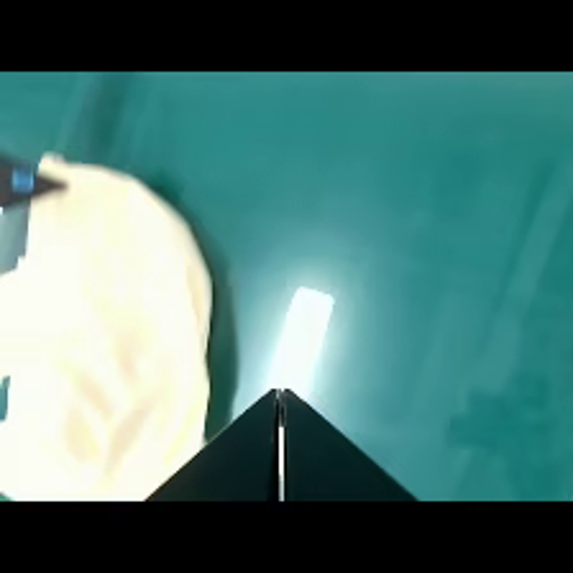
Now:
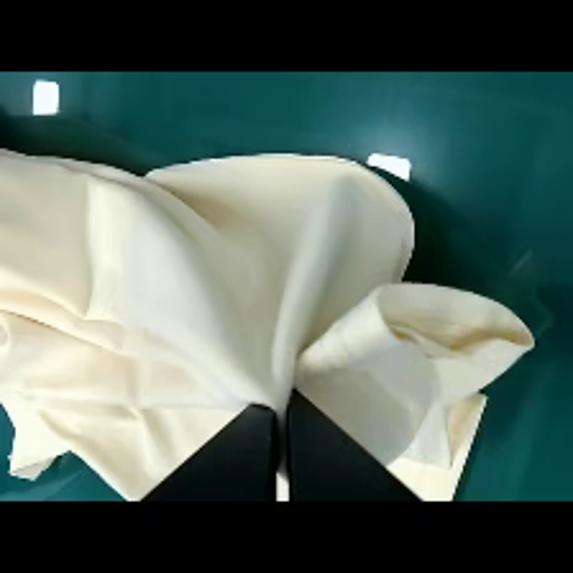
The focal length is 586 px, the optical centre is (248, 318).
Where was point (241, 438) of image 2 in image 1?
on the gripper
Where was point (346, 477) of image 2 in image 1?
on the gripper
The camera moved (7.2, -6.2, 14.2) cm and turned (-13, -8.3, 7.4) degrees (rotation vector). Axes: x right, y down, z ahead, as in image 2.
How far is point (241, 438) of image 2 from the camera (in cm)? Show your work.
Same point in image 1: it moves with the camera, so can't triangulate
Estimated depth: about 13.1 cm
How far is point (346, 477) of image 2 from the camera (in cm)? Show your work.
Same point in image 1: it moves with the camera, so can't triangulate
Estimated depth: about 11.4 cm
